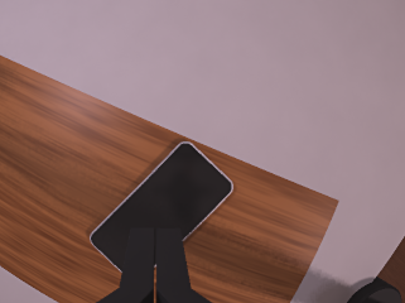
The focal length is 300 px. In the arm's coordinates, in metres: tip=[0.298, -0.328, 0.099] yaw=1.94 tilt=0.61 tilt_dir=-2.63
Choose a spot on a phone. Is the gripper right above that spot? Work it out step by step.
Phone: pixel (164, 202)
Where the gripper would land, going straight down: (175, 188)
Error right in the picture ≈ -0.011 m
Error up in the picture ≈ -0.015 m
Picture right, in the arm's axes = (cos(yaw), sin(yaw)) = (cos(1.94), sin(1.94)) = (-0.361, 0.933)
Picture up, in the arm's axes = (-sin(yaw), cos(yaw)) = (-0.933, -0.361)
Move = error right * picture right + error up * picture up = -0.011 * (-0.361, 0.933) + (-0.015) * (-0.933, -0.361) = (0.018, -0.005) m
Target = tip + move = (0.298, -0.328) + (0.018, -0.005) = (0.316, -0.333) m
Length of the move = sqrt(0.018^2 + (-0.005)^2) = 0.019 m
Lined up (within 0.02 m)? 0.019 < 0.02, so yes
